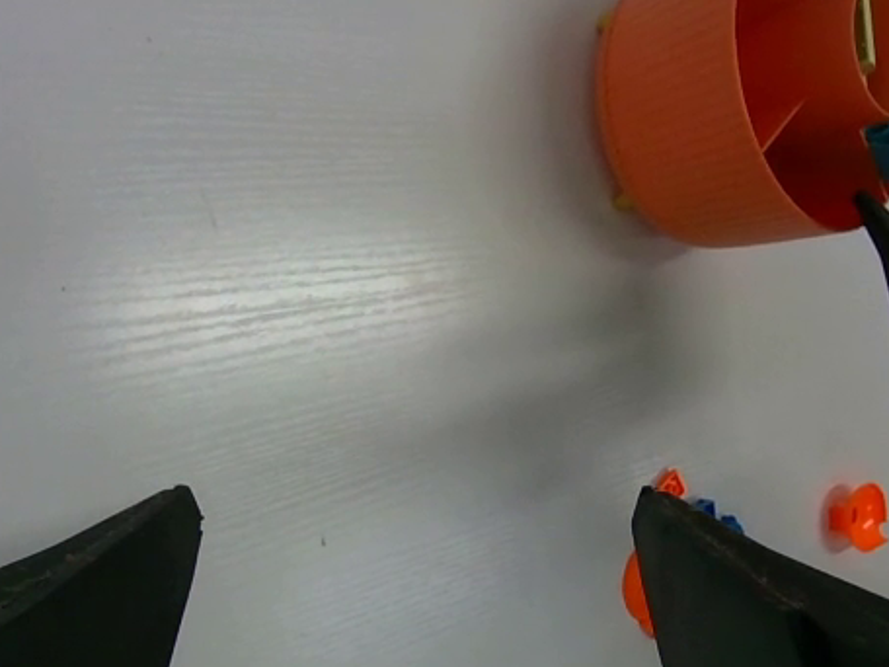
Query: If only the right half of the picture were kept, would the round orange plastic divided dish at column 726, row 131 be cropped out?
Result: no
Query: Ignoring the half of the frame that the round orange plastic divided dish at column 726, row 131 is in, which half remains to look at, left or right?
Result: left
